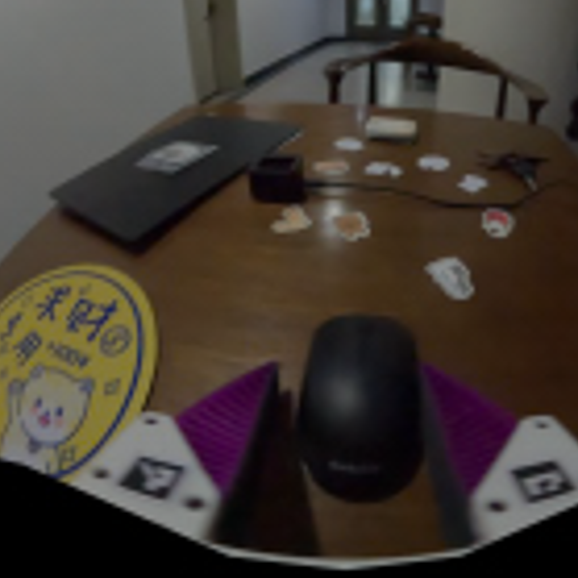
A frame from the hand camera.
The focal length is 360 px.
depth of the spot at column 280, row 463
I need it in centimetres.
17.6 cm or so.
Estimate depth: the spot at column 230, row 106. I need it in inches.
About 24.5 in.
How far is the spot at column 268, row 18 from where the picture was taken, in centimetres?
Close to 336.0 cm.
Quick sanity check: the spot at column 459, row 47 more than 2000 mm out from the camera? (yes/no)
no
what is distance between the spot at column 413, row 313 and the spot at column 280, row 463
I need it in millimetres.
Straight line: 132 mm.
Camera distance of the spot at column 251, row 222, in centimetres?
Somewhere near 33.5 cm.
